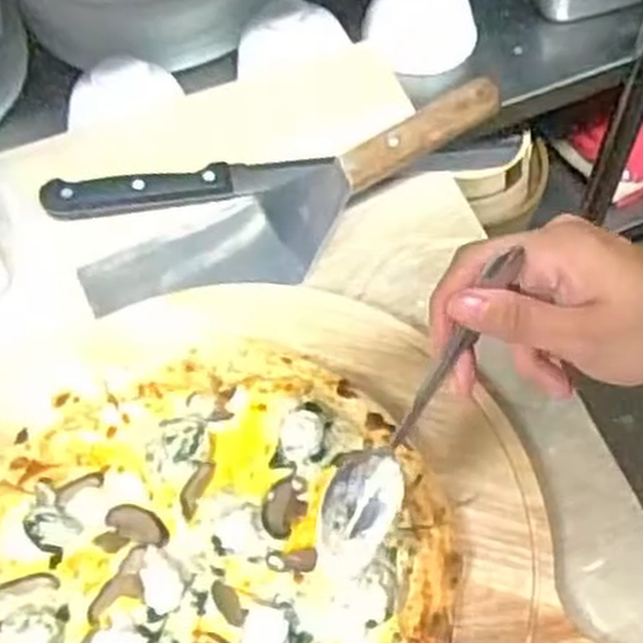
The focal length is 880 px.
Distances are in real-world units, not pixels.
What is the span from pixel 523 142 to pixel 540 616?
0.684 meters

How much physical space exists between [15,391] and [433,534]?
0.264 metres

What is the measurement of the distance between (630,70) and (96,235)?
586 mm

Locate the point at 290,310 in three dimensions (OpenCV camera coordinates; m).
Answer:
(-0.018, -0.006, 0.553)

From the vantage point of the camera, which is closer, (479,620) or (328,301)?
(479,620)

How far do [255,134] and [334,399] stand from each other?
0.316 meters

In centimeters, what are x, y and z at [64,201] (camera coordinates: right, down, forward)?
(-16.3, -7.5, 59.6)

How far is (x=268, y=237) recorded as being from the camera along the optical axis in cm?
59.7

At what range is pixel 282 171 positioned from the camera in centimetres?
60.6

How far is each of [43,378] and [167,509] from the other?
0.121 m

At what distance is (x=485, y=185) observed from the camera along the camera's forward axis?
1.031 meters

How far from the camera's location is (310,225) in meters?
0.595

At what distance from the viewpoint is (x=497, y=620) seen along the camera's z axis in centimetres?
44.9

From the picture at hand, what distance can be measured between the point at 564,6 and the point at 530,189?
210 mm

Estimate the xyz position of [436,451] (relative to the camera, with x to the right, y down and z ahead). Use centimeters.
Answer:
(6.6, 7.5, 50.1)

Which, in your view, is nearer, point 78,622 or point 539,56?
point 78,622

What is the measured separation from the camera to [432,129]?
0.552 metres

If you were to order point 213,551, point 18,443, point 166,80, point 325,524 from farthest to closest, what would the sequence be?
point 166,80 > point 18,443 > point 213,551 > point 325,524

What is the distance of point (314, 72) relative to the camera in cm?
72.1

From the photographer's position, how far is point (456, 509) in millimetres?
479

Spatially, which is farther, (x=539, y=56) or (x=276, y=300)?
(x=539, y=56)

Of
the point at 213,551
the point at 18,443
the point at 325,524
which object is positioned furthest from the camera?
the point at 18,443

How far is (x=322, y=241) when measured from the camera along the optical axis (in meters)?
0.592
